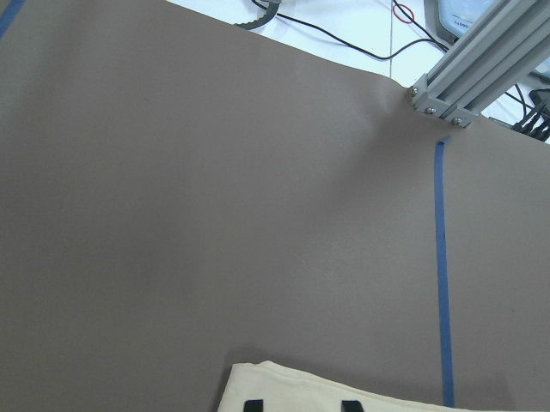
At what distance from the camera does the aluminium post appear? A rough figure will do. Somewhere near 35 cm.
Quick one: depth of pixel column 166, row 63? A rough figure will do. 35 cm, roughly.
